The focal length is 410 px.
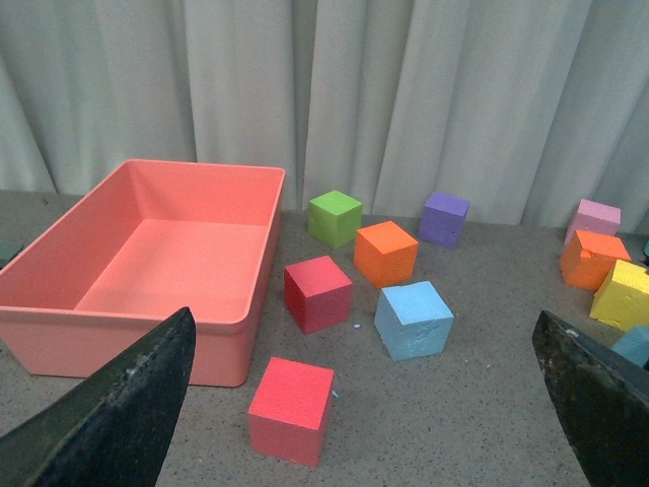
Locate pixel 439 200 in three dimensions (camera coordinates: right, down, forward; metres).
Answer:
(0.186, -0.079, 0.650)

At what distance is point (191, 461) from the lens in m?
0.348

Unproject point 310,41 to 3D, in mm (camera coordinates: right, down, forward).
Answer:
(-19, -309, 598)

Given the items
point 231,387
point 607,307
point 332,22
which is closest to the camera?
point 231,387

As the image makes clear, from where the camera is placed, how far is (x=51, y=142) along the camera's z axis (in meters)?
0.702

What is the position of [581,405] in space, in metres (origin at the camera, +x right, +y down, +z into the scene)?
(0.053, 0.032, 0.083)

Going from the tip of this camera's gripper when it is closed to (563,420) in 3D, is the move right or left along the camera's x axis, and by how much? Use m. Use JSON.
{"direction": "right", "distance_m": 0.043}

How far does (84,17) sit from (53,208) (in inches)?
12.33

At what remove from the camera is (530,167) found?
0.671 m

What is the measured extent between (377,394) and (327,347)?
80 mm

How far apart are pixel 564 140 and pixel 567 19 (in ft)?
0.610

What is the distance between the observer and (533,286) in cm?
58.5

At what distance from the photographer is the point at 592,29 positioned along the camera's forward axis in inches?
22.46

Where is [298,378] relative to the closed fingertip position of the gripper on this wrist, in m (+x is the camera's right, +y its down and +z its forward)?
(-0.032, 0.095, 0.252)

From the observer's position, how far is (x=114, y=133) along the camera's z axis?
69.0cm

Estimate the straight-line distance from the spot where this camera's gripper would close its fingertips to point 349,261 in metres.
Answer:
0.507

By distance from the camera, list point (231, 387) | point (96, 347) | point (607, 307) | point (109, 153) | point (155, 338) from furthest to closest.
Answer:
point (109, 153) > point (607, 307) > point (231, 387) > point (96, 347) > point (155, 338)

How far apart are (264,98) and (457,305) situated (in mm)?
421

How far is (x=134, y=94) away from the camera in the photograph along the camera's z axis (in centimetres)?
62.1

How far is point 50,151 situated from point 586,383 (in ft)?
2.799

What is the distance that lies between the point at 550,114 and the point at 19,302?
0.734 meters

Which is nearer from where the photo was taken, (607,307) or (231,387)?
(231,387)

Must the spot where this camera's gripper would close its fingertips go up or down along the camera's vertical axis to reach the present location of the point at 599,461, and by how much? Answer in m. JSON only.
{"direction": "down", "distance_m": 0.023}

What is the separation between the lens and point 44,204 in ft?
2.316

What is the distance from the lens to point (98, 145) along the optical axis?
0.702m

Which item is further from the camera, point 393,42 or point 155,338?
point 393,42

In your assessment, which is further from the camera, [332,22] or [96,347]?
[332,22]
